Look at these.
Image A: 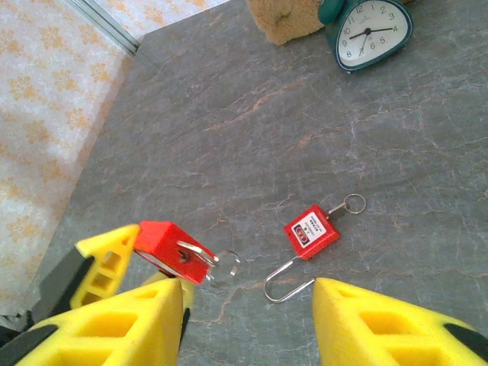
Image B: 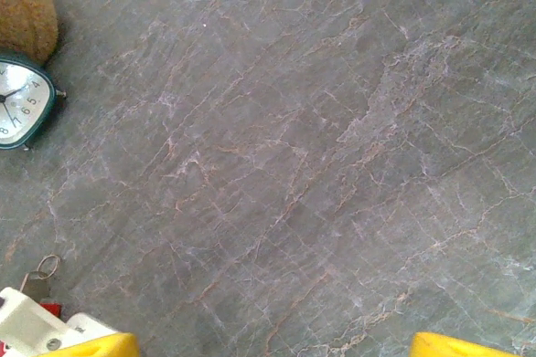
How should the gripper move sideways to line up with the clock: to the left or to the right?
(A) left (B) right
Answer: A
